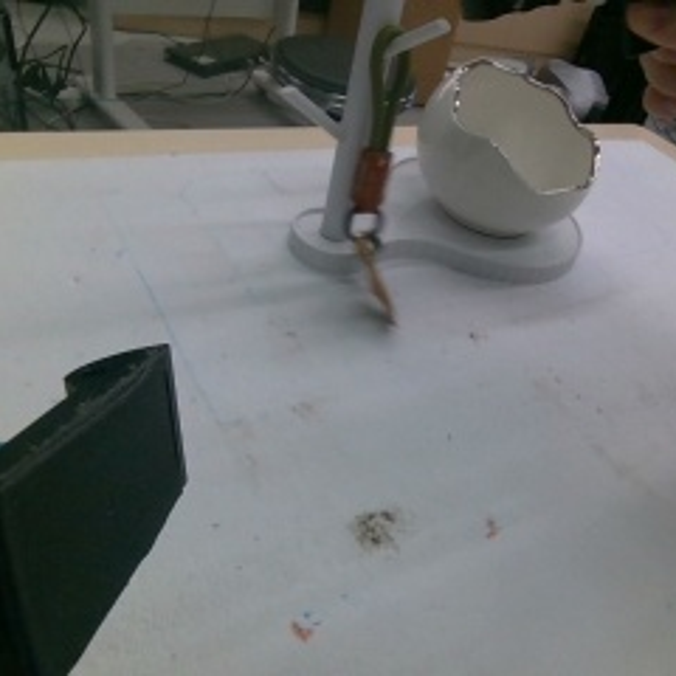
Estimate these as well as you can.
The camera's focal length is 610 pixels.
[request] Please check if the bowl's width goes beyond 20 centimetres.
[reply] no
